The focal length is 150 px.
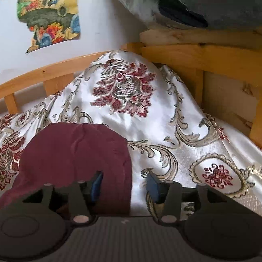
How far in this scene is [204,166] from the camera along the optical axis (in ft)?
0.575

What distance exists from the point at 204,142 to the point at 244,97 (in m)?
0.114

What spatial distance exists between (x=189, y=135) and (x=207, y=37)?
0.190 meters

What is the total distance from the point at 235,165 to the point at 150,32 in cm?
48.5

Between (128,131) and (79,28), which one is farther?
(79,28)

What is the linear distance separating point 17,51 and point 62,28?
0.702 ft

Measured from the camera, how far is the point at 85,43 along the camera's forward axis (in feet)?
1.691

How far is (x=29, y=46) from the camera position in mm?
438

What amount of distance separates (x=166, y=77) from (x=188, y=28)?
0.150 meters

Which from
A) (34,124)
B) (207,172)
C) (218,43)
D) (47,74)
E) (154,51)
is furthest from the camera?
(47,74)

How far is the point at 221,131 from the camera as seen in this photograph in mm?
215

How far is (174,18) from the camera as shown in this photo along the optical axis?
197 mm

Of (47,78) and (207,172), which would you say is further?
(47,78)

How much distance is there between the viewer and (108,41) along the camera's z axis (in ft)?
1.763

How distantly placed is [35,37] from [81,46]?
0.207m

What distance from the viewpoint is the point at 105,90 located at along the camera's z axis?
0.337m

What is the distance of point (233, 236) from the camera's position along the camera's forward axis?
0.037 m

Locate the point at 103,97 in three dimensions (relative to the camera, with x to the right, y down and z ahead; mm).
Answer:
(-60, -75, 327)

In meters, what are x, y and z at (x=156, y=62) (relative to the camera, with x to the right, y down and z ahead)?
(0.076, -0.208, 0.416)

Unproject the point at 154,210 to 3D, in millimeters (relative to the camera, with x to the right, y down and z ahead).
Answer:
(24, 76, 128)

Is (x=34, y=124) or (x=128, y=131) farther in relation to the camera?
(x=34, y=124)

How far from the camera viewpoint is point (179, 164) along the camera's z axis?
0.196 m

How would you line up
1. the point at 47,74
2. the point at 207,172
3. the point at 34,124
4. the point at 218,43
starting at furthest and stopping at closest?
the point at 47,74, the point at 34,124, the point at 218,43, the point at 207,172
